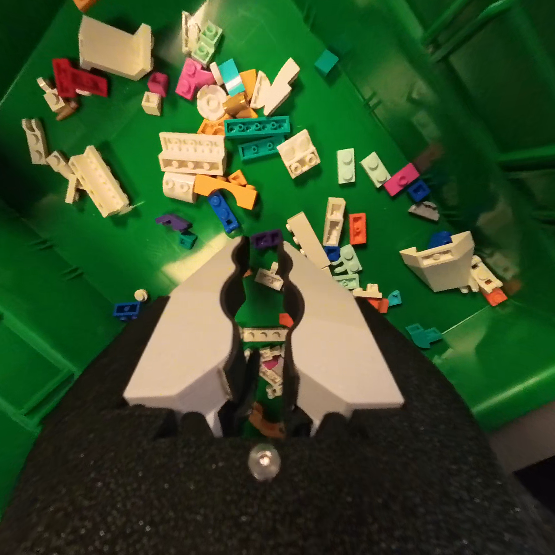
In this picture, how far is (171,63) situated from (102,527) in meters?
0.170

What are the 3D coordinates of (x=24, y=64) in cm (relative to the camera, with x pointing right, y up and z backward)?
(-12.8, 10.7, -12.8)

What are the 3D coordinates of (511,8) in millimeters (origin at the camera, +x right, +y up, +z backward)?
(52, 61, -64)

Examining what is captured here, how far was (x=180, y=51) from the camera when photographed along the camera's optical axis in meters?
0.127

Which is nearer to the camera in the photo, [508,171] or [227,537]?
[227,537]

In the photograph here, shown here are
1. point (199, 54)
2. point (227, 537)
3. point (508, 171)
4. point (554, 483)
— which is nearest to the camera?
point (227, 537)

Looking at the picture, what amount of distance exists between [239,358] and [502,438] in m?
0.227

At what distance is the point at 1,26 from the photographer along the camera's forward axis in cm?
11.0

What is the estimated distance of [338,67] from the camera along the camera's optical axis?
129mm

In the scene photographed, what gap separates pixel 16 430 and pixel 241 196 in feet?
0.448

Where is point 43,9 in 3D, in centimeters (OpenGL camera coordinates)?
(-10.8, 12.3, -11.6)

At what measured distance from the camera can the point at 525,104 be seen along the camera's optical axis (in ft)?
0.255

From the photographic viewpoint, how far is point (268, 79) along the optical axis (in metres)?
0.129

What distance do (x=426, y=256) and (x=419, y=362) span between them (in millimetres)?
87

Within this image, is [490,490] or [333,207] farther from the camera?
[333,207]

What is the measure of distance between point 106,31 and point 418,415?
182 mm

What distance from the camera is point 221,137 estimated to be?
130 millimetres

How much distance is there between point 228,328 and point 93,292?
131mm

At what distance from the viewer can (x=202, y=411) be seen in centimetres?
6.8

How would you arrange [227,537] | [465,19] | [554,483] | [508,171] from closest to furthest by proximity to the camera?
1. [227,537]
2. [465,19]
3. [508,171]
4. [554,483]

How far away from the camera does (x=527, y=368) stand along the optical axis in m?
0.134

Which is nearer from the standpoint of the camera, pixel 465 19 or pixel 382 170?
pixel 465 19

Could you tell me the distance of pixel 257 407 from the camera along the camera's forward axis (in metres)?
0.190
